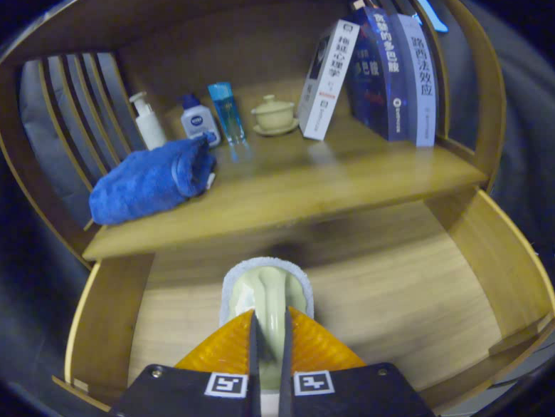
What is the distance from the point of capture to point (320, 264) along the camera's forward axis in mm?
299

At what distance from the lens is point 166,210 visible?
26.2 cm

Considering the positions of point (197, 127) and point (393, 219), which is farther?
point (197, 127)

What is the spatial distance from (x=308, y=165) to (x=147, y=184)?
197 millimetres

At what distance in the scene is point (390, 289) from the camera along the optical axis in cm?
24.5

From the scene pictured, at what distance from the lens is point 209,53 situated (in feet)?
1.200

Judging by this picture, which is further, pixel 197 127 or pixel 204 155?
pixel 197 127

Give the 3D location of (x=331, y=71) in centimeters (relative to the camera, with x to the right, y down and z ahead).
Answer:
(7.9, -23.1, 27.8)

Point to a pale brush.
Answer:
(267, 297)

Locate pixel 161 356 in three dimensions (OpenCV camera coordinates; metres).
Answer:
(-0.147, 0.211, 0.207)

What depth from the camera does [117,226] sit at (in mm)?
258

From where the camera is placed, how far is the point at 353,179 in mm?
243

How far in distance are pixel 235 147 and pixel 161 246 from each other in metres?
0.266

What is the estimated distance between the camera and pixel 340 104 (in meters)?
0.457

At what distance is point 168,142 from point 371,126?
34.7 cm

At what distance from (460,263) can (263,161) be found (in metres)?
0.332

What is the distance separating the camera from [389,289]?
24.5cm

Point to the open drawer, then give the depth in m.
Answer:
(381, 293), 0.244 m

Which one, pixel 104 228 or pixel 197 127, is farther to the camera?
pixel 197 127
